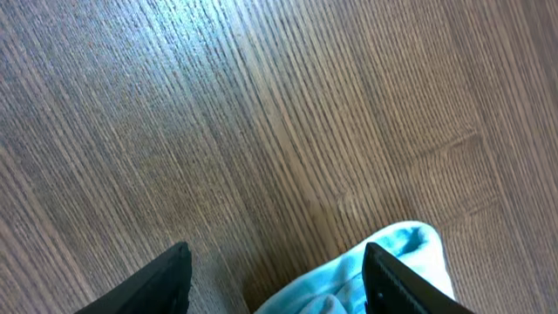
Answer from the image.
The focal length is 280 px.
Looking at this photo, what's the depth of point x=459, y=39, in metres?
0.133 metres
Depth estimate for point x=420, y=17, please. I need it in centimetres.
12.8 centimetres
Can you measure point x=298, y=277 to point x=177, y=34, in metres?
0.108 metres
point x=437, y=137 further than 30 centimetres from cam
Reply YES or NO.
NO
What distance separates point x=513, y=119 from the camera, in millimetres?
142 millimetres
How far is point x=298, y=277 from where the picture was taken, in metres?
0.118 metres
